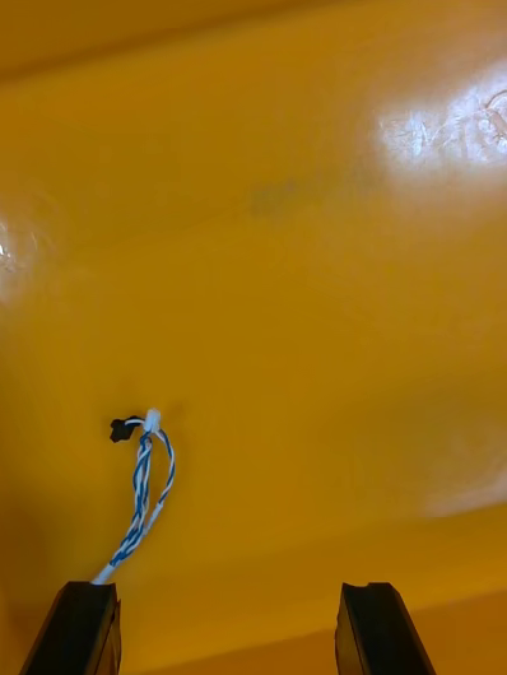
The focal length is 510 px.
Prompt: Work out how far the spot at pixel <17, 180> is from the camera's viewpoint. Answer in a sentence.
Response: That's 19.2 cm.

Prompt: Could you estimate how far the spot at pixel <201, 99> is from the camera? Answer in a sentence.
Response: The spot at pixel <201, 99> sits about 19.2 cm away.

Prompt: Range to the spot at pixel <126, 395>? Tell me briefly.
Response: Approximately 21.0 cm.

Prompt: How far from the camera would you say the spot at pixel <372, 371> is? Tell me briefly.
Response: About 21.7 cm from the camera.

